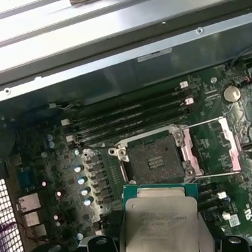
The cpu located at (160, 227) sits 15.4 cm from the camera.
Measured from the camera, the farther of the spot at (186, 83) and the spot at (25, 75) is the spot at (186, 83).
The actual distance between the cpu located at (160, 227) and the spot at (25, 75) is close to 13.3 cm.
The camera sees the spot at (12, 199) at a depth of 30.1 cm.
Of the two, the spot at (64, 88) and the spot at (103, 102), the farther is the spot at (103, 102).
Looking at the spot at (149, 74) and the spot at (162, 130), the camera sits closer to the spot at (149, 74).
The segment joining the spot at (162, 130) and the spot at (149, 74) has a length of 7.6 cm.
